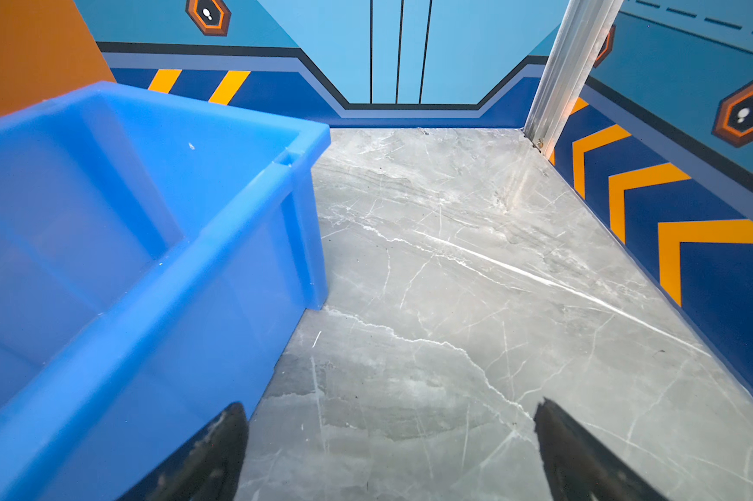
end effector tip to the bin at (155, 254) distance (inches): 8.9
